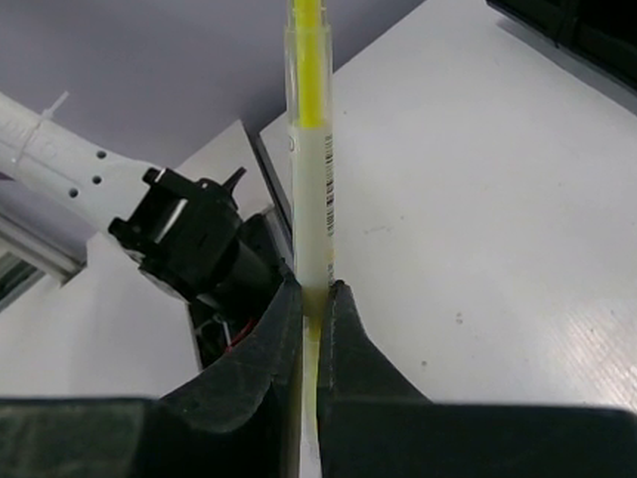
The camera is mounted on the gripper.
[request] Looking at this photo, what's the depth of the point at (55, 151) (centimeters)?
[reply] about 43.8 centimeters
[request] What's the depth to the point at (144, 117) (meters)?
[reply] about 0.706 meters
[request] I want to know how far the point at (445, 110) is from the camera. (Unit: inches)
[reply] about 21.2 inches
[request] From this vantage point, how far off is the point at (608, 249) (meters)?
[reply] about 0.372 meters
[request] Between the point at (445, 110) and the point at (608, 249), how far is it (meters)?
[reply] about 0.222 meters
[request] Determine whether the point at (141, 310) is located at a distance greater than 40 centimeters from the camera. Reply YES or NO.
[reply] YES
